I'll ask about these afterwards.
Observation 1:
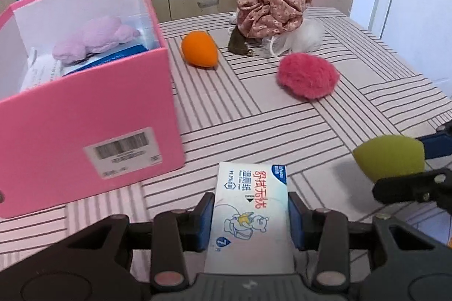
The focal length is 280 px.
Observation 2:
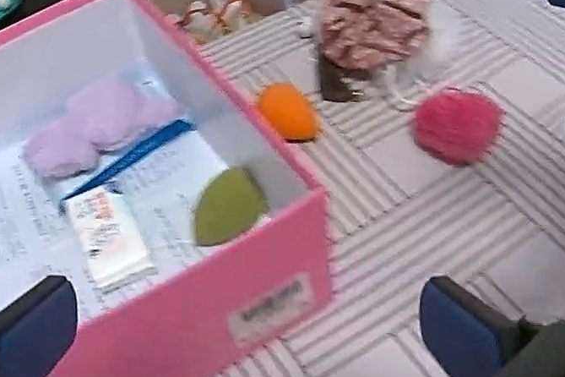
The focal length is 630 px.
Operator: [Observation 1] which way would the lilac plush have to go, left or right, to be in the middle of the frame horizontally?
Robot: right
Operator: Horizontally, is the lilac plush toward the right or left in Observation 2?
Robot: left
